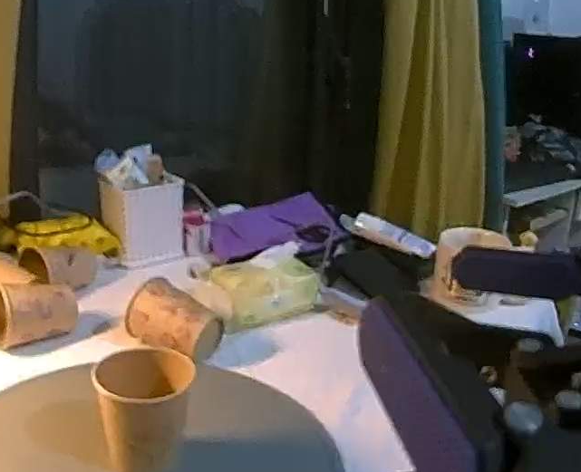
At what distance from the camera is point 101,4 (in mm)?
800

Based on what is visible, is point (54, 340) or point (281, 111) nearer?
point (54, 340)

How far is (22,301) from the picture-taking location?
51.2cm

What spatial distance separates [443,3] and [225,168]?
26.73 inches

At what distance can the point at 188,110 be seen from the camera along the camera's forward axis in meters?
1.057

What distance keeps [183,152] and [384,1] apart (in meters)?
0.630

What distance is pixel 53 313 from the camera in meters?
0.536

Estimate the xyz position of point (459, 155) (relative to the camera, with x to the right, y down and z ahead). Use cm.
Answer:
(43.0, -18.6, 133.9)

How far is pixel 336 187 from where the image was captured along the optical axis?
1.418 meters

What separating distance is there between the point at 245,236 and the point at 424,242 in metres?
0.263

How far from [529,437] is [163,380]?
1.191ft

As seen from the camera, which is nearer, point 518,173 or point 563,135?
point 518,173

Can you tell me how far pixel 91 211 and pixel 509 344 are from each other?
0.845m

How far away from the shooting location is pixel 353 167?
1404mm

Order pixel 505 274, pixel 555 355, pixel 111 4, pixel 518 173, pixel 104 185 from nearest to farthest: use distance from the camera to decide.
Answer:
1. pixel 555 355
2. pixel 505 274
3. pixel 104 185
4. pixel 111 4
5. pixel 518 173

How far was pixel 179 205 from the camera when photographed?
786 millimetres

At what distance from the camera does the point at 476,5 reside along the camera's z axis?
49.48 inches

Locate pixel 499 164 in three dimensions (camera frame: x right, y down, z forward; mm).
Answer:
(531, -159, 1318)

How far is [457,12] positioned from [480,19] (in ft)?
0.222

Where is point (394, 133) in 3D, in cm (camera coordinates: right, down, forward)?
(25.9, -24.0, 132.8)

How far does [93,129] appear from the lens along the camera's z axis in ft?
2.797

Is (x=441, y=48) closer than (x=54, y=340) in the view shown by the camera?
No

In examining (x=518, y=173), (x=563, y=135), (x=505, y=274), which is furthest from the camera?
(x=563, y=135)
